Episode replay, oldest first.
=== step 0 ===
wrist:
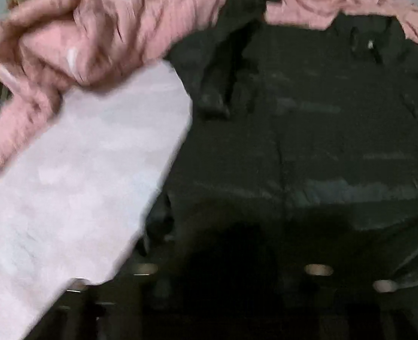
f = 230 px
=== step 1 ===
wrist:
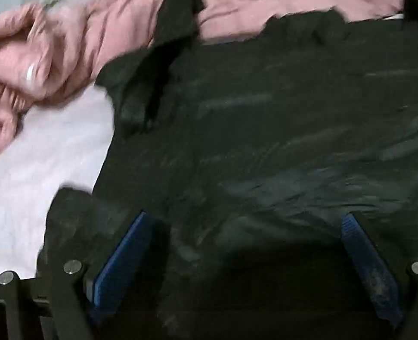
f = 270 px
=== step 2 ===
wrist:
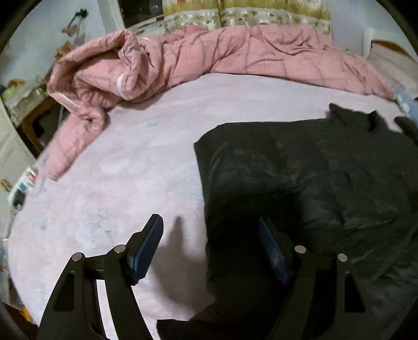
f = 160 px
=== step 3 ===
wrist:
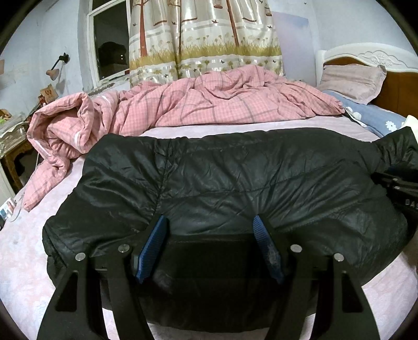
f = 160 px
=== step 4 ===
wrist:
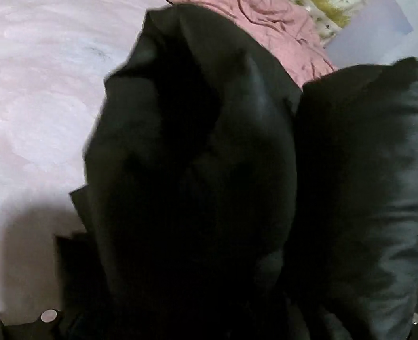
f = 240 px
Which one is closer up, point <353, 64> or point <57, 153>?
Point <57, 153>
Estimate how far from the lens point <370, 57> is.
1.243m
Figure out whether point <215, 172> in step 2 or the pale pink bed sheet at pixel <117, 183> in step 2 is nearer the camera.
Point <215, 172> in step 2
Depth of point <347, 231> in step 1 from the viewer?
0.111m
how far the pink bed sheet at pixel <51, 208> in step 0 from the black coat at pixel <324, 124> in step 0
0.294m
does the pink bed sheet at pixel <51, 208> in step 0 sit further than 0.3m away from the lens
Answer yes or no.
No
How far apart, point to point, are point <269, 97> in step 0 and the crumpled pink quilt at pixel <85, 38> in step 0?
0.312m
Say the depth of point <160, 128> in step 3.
0.567m
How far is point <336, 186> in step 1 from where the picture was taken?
0.153m
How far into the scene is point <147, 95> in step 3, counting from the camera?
0.545m
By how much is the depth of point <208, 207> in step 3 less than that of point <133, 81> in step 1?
0.157m
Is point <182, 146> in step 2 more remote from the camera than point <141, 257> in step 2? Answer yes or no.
Yes
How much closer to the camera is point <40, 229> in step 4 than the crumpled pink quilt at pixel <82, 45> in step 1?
0.403m
